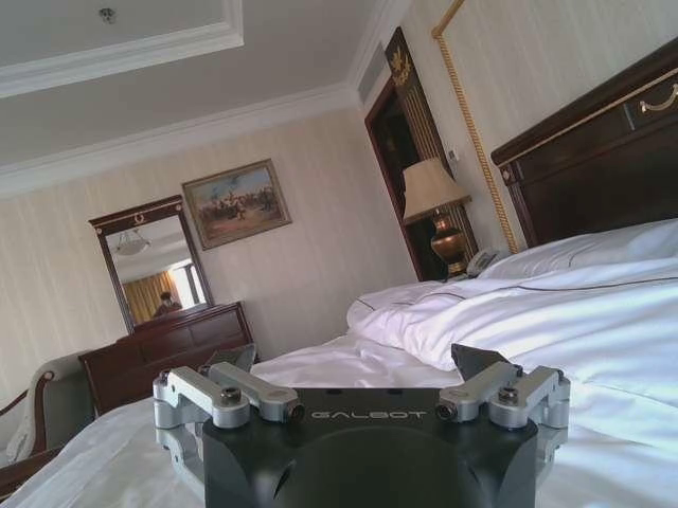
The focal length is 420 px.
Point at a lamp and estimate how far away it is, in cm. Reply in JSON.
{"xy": [431, 189], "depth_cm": 242.5}
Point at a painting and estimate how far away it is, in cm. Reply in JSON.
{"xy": [236, 203], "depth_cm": 354.6}
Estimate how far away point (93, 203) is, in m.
3.355
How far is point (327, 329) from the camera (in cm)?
359.0
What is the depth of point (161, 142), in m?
3.487
